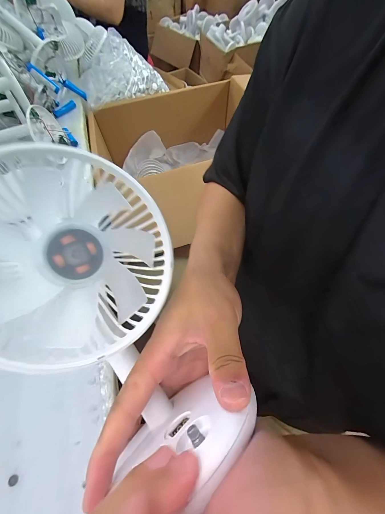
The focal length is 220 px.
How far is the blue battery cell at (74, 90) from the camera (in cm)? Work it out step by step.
Edge pixels: (62, 81), (87, 97)
Real size: about 8.8 cm
Apparent size = sqrt((87 - 62)^2 + (97 - 81)^2) = 30 px
Depth = focal length * real size / apparent size = 220 * 8.8 / 30 = 64.5 cm
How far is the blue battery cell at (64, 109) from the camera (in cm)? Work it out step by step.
Edge pixels: (53, 114), (75, 103)
Real size: about 6.8 cm
Apparent size = sqrt((75 - 53)^2 + (114 - 103)^2) = 25 px
Depth = focal length * real size / apparent size = 220 * 6.8 / 25 = 59.8 cm
